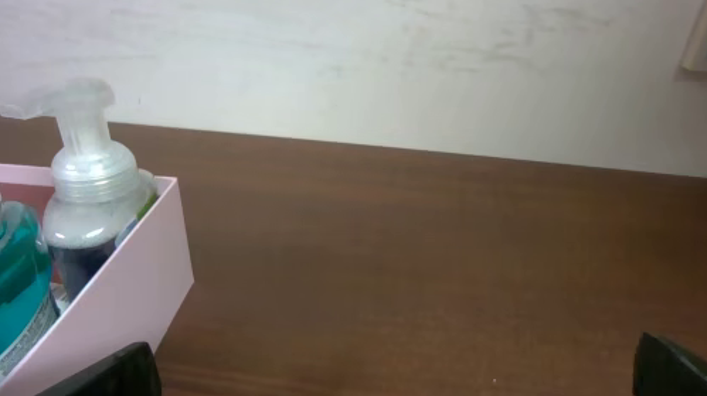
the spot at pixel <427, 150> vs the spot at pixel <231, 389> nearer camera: spot at pixel <231, 389>
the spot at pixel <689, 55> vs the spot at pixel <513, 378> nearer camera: spot at pixel <513, 378>
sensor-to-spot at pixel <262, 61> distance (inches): 23.0
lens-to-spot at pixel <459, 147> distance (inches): 23.9
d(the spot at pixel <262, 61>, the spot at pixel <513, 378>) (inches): 18.3
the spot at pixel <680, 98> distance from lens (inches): 21.2
